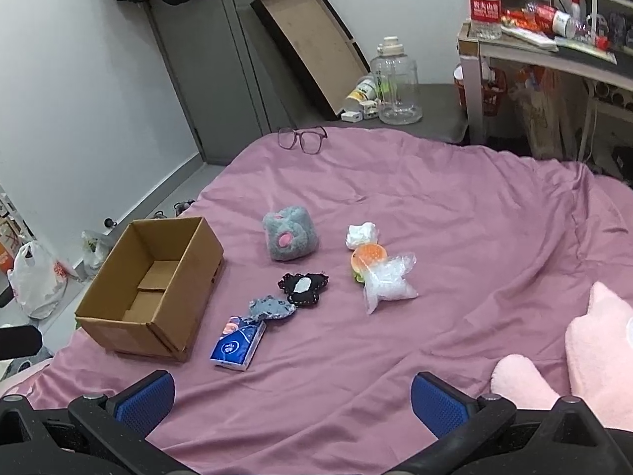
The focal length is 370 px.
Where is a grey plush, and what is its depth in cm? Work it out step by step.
Position in the image: (290, 230)
Edges: (267, 240), (313, 226)
Apparent span = √((313 - 267)² + (240 - 226)²) = 48 px
Real span ≈ 7.2 cm
Depth = focal length × real span / apparent span = 370 × 7.2 / 48 = 55.5 cm
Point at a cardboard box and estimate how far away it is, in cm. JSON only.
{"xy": [144, 304], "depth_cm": 58.1}
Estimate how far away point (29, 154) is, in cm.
114.4
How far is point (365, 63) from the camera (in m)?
1.100
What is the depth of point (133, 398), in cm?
9.7
